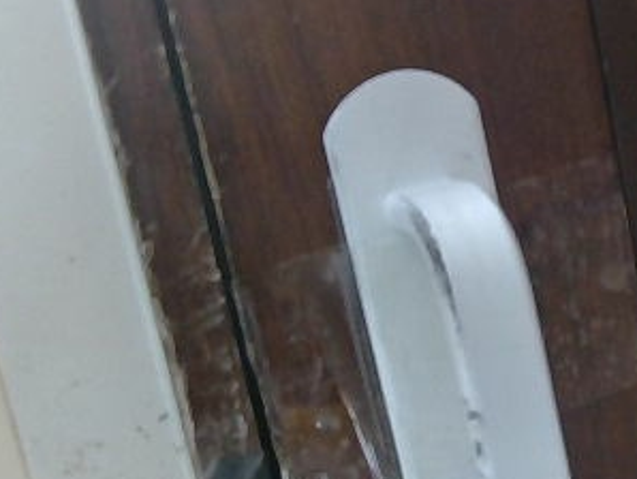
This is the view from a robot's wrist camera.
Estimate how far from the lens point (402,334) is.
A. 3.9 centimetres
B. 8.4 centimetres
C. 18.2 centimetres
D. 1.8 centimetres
C.

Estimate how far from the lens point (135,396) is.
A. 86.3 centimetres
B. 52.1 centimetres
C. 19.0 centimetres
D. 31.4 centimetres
C.

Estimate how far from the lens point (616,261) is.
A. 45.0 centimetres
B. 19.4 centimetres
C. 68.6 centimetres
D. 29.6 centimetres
B.

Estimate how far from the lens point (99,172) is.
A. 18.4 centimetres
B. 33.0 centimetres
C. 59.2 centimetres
A.

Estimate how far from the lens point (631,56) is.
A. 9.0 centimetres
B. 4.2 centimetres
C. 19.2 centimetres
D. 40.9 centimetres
C.

